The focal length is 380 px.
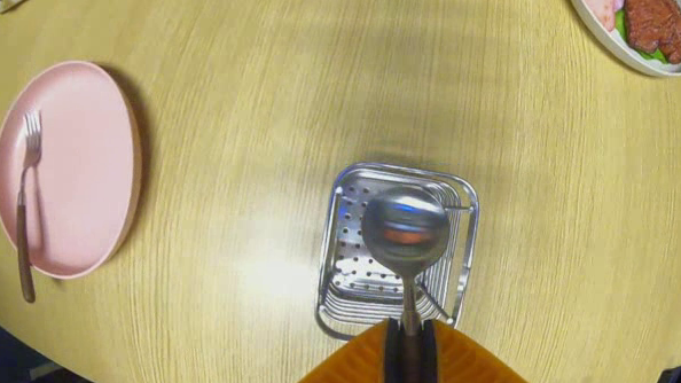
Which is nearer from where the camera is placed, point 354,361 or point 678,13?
point 354,361

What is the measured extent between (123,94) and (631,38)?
1.537 feet

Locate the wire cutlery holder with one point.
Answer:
[351, 274]

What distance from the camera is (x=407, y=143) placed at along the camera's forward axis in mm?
279

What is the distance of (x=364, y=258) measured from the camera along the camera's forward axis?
26.1 cm

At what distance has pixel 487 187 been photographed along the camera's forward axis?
0.27 m

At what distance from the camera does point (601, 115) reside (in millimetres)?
271

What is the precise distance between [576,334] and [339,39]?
0.36 metres

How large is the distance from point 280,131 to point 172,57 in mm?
132

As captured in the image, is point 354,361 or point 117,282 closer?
point 354,361

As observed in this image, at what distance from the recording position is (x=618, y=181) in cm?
26.7

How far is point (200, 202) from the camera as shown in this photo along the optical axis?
0.933 feet

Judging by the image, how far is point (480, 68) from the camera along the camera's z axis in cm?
28.0

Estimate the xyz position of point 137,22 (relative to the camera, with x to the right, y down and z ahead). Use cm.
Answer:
(-21.0, -18.0, 29.4)

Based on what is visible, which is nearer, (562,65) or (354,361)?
(354,361)

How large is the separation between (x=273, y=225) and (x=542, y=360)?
10.32 inches

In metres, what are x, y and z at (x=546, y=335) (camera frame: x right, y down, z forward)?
(0.167, 0.145, 0.263)

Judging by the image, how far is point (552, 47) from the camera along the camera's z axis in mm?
278
